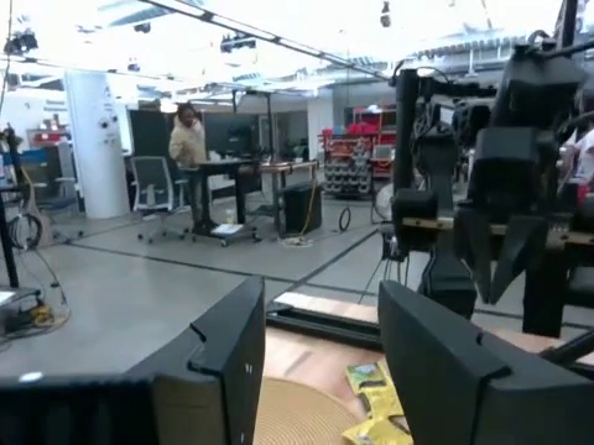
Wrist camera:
Camera distance of the round woven mat at x=293, y=419, in metres? 0.56 m
How far off is the office chair at x=154, y=192 from whoever took this picture, in metres? 5.04 m
Camera-to-pale wood bench at x=300, y=352 range, in metres? 0.73 m
Checking: how far is the person at x=188, y=141 from my camera right now, in metres? 4.59 m
